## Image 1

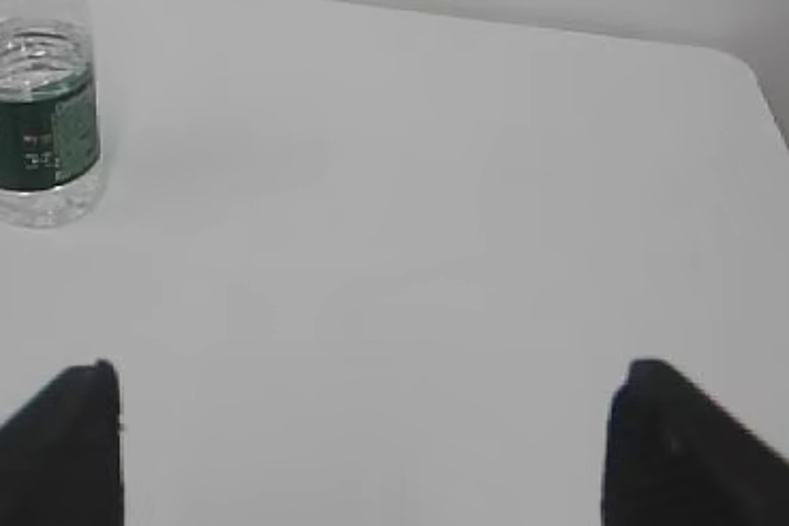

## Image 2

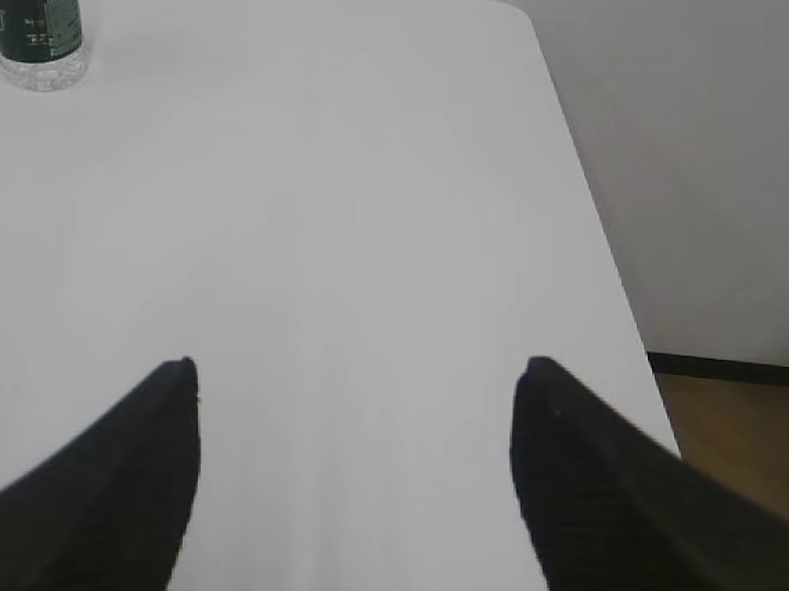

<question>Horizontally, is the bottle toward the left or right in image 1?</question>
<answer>Left.</answer>
